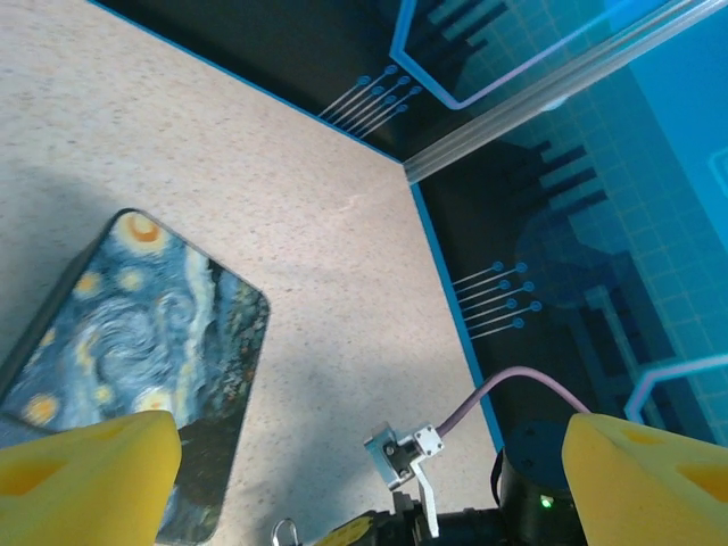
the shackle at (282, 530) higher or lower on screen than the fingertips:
lower
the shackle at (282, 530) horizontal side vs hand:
left
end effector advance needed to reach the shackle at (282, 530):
15.9 centimetres
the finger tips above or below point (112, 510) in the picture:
above
